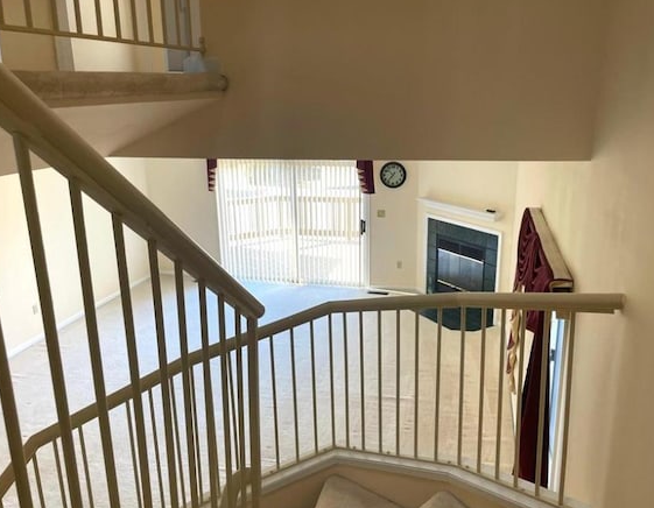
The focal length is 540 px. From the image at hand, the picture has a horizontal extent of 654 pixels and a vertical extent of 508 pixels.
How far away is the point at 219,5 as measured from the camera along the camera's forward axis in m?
2.44

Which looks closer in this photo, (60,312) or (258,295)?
(60,312)

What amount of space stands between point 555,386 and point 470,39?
1998 mm

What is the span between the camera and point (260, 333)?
84.9 inches

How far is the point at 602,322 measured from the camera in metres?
2.08

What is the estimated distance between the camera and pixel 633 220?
1.78 meters

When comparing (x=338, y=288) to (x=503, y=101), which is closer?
(x=503, y=101)

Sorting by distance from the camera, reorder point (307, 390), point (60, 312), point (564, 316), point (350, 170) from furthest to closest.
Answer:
point (350, 170) > point (60, 312) > point (307, 390) > point (564, 316)

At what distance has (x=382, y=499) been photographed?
247 centimetres

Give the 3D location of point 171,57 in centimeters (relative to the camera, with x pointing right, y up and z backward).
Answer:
(-94, 118, -326)

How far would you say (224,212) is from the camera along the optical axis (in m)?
8.02

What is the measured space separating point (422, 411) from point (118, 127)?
356 centimetres

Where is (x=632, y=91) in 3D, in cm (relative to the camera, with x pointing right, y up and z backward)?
(102, 54, -182)

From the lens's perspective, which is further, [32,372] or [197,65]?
[32,372]

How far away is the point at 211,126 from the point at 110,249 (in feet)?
16.5

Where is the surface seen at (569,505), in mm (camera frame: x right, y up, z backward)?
(926, -960, -2063)

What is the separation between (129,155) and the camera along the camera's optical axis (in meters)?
2.75

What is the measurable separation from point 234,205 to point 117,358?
3.07 metres

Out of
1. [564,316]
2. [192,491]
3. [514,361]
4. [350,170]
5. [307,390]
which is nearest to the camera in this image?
[192,491]

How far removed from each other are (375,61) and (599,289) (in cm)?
133

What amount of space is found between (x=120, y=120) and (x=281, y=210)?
18.6ft

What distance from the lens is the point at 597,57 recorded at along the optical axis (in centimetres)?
219

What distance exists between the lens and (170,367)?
199 centimetres
